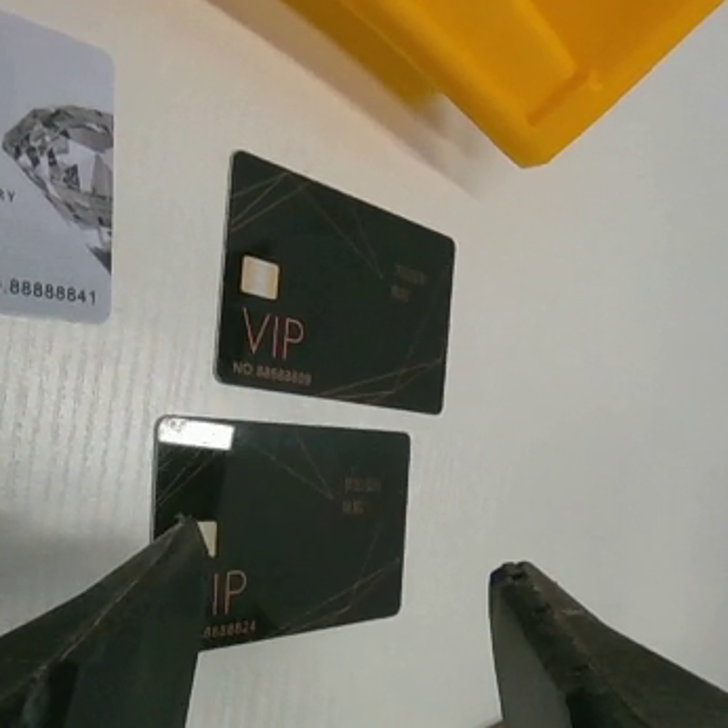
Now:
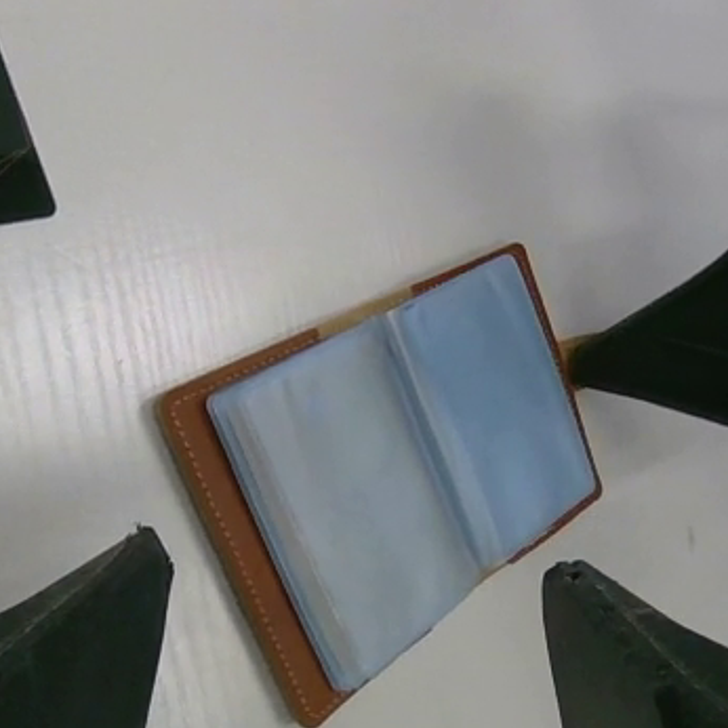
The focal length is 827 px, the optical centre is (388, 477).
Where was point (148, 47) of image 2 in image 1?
[480, 482]
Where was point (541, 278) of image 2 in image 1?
hidden
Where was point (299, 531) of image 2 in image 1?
out of view
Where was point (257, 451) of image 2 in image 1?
out of view
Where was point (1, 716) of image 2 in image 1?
on the gripper
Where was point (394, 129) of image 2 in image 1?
[593, 553]
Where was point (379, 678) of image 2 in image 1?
out of view
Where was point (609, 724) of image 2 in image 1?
on the gripper
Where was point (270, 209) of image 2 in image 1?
hidden
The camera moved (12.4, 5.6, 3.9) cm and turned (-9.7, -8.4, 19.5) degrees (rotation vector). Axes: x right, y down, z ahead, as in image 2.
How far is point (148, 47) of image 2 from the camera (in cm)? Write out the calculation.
Match in image 1: (480, 482)
Lens distortion: small
Corrected for the turn = (480, 482) rotated by (9.7, 8.4, -19.5) degrees = (578, 288)
Shift in x = 578 − 148 = 430 px
Pixels from centre = 578 − 388 = 190 px
Depth = (focal length × move right − pixels from centre × move ahead) / shift = (827 × 12.4 − 190 × 3.9) / 430 = (10254.8 − 741) / 430 = 9513.8 / 430 = 22.1 cm
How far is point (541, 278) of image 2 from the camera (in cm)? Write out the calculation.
Match in image 1: hidden, so can't triangulate
Depth ≈ 32.4 cm
